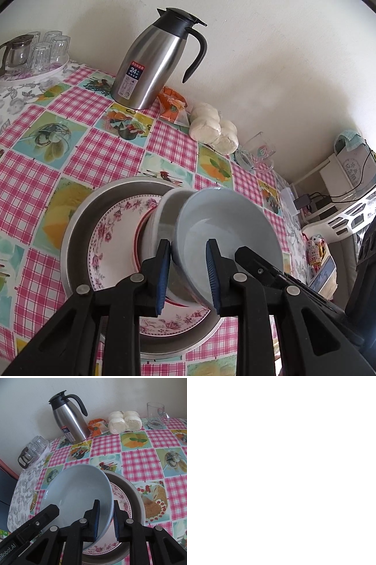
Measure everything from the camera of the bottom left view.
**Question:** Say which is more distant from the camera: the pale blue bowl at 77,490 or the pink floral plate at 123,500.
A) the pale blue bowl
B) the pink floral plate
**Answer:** B

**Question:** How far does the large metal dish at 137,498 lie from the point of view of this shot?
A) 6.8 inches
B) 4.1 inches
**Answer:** A

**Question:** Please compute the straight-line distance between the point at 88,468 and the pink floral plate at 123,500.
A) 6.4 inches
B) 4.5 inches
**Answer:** B

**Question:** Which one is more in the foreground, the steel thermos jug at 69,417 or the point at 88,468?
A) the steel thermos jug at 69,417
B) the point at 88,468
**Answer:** B

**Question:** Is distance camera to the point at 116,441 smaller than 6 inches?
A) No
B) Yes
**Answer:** A

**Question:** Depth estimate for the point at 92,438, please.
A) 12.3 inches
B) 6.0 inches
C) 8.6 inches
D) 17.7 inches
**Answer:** D

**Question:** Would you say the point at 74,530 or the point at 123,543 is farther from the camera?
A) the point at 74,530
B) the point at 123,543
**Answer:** B

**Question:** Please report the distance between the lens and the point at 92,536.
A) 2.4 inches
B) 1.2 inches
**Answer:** A

